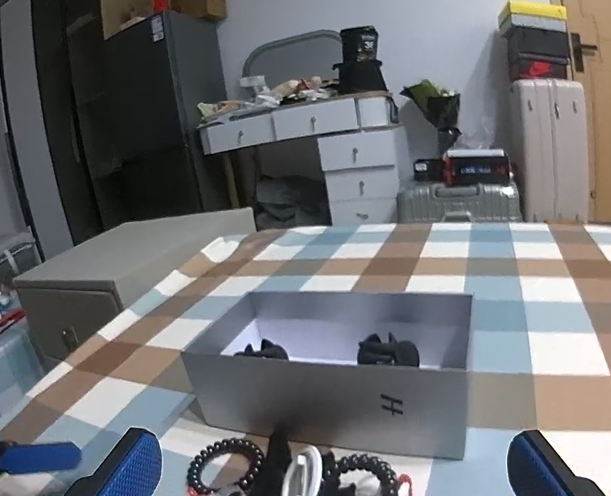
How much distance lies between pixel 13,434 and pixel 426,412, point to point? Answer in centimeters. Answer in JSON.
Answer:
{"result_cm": 36.1}
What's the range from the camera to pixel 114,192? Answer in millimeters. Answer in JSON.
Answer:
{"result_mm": 2418}
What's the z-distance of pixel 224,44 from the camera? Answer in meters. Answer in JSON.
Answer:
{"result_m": 2.285}
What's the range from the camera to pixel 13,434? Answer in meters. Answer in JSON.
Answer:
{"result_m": 0.288}
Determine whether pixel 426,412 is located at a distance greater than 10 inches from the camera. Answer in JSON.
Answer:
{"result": false}
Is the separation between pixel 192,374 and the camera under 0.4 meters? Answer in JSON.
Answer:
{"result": true}
